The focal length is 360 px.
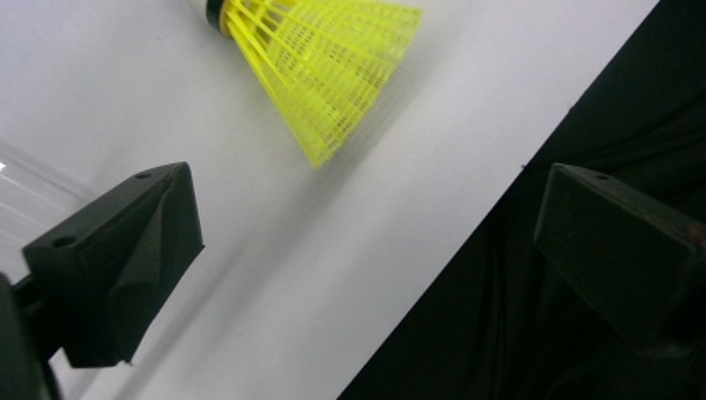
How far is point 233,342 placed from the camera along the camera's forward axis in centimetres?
18.0

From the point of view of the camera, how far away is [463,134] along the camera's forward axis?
6.87 inches

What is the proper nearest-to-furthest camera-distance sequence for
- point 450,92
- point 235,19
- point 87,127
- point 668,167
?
point 235,19, point 87,127, point 450,92, point 668,167

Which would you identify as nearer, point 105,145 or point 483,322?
point 105,145

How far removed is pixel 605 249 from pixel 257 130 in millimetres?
131

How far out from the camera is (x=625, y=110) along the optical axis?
0.26m

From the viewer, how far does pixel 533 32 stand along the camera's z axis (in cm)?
16.8

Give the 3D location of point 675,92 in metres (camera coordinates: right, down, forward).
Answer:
(0.229, -0.076, 0.253)

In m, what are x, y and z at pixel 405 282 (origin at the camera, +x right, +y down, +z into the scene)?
(0.028, 0.043, 0.189)

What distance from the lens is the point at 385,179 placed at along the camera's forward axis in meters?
0.17

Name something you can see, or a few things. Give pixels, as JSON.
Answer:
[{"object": "shuttlecock", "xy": [322, 70]}]

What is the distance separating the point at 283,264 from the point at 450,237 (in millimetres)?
86

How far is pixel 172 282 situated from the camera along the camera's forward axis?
0.08 meters

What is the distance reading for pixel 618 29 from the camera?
0.574 ft

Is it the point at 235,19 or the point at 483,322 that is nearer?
the point at 235,19

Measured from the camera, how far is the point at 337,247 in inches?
6.97

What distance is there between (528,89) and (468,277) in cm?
14.8

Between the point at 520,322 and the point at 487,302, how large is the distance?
3.0 centimetres
